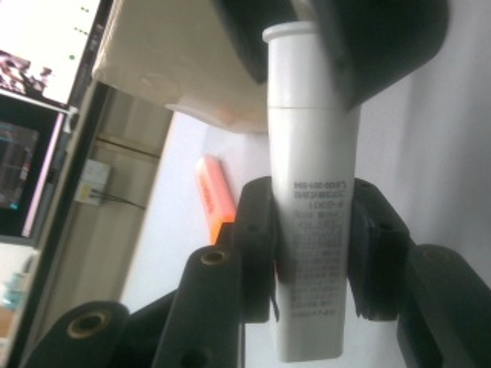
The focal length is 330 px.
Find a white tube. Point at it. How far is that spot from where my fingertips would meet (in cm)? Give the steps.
Where the fingertips would meet: at (303, 206), depth ≈ 11.4 cm
White tube: at (312, 126), depth ≈ 7.9 cm
Ahead = object depth - fingertip depth = 7.9 - 11.4 = -3.5 cm
Right of the fingertips ≈ -0.1 cm
Down from the fingertips ≈ -2.1 cm
Distance = √(ahead² + right² + down²) = √((-3.5)² + (-0.1)² + (-2.1)²) = 4.1 cm
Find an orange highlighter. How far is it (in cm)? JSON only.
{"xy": [218, 206], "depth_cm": 23.5}
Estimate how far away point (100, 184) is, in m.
1.344
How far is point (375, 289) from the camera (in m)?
0.077
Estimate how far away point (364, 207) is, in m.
0.085
